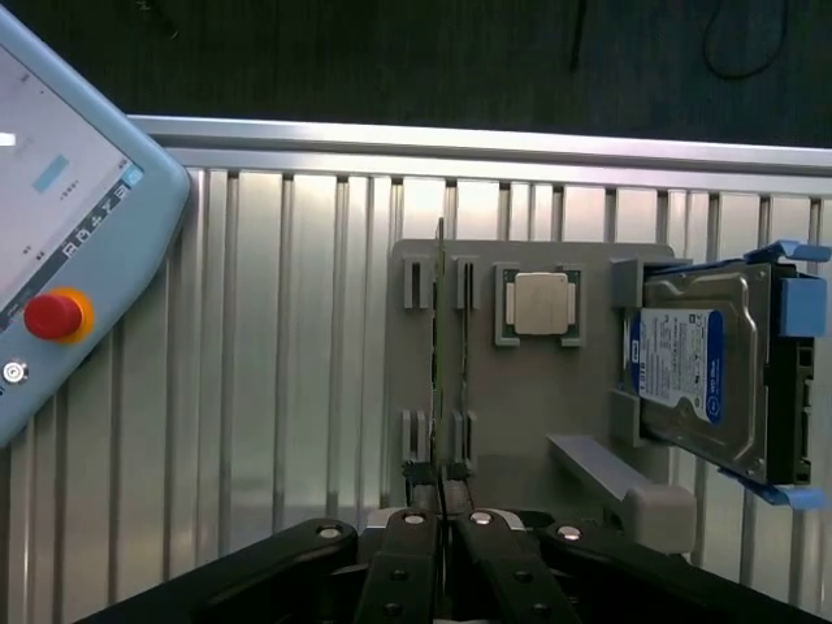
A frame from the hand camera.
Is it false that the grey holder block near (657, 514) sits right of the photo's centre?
no
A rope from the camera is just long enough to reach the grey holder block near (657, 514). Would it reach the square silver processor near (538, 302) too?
no
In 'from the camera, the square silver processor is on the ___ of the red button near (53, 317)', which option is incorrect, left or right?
left
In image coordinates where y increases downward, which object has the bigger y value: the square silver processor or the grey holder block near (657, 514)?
the grey holder block
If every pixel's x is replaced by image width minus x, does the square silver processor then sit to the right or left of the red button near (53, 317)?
left
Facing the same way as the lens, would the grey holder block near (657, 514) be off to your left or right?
right
